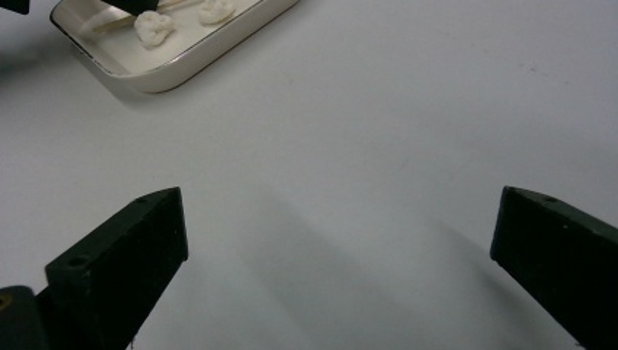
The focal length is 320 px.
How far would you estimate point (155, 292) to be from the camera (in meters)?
0.074

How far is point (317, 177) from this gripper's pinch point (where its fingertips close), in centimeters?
2.2

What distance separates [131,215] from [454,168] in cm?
11.2

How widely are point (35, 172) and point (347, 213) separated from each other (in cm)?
16.2

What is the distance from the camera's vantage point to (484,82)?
0.486 ft

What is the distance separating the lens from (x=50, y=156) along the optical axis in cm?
16.8

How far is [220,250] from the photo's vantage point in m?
0.121

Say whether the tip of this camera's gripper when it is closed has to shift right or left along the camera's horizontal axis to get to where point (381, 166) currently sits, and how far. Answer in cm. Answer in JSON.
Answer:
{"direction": "right", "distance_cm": 2.1}

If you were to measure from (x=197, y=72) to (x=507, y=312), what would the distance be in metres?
0.185

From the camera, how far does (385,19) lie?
0.188m

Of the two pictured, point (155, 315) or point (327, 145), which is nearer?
point (155, 315)

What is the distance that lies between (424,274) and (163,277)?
0.261 feet

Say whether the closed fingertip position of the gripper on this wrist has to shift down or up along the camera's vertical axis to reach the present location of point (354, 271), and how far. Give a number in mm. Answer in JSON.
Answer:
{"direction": "down", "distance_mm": 27}

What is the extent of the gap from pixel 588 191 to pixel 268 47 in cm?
16.8

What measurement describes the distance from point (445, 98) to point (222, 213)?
112mm

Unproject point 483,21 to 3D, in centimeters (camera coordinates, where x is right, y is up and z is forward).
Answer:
(9.6, 8.4, 17.3)

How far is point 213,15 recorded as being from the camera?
204mm

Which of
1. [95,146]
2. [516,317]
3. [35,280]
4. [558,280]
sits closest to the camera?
[558,280]

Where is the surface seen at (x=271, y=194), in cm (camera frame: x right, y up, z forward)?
(-1.5, -0.8, 13.2)

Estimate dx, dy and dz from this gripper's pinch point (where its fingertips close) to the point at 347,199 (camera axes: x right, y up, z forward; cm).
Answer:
(0.7, -0.3, 1.3)

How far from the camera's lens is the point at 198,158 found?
15.0 centimetres

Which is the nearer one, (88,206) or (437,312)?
(437,312)

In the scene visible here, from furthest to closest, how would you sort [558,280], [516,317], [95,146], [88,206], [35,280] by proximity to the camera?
[95,146] → [88,206] → [35,280] → [516,317] → [558,280]

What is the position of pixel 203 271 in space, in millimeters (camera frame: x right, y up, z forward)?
(-39, -36, 117)

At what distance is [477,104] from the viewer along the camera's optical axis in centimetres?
14.1

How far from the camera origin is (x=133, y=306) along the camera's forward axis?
6.6 centimetres

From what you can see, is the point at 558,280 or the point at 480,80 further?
the point at 480,80
